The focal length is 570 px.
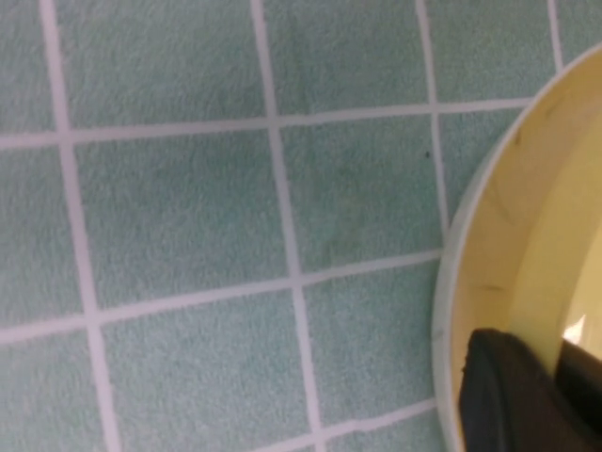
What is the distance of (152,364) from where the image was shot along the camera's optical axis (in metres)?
0.156

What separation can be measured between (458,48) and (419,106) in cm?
2.5

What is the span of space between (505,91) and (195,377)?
13.7 centimetres

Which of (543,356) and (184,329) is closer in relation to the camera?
(543,356)

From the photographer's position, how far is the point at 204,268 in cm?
16.0

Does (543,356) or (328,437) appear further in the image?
(328,437)

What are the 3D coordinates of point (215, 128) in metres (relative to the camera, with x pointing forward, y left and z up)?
(0.162, 0.024, 0.029)

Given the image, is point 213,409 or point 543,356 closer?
point 543,356

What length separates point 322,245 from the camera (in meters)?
0.174

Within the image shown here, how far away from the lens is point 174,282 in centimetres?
15.7

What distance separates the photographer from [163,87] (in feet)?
0.520

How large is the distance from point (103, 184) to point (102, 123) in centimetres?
1.6

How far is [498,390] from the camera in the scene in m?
0.091

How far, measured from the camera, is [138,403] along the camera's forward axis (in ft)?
0.503

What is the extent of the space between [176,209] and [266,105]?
1.58 inches

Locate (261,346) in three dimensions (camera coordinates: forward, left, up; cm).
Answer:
(16.8, 1.2, -3.3)

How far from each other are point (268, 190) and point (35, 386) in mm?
80

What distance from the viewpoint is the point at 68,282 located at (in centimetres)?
14.9

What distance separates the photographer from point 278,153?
0.169 meters

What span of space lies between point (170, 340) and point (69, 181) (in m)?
0.050

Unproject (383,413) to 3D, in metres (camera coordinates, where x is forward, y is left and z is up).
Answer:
(0.180, -0.025, -0.057)
